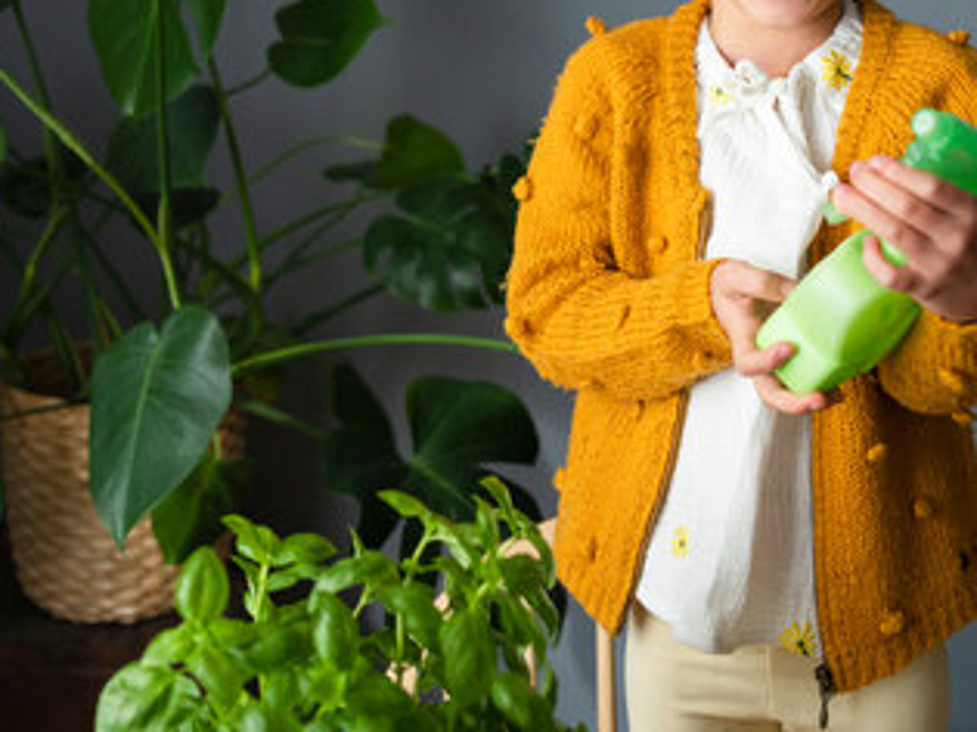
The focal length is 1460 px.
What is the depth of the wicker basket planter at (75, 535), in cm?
156.9
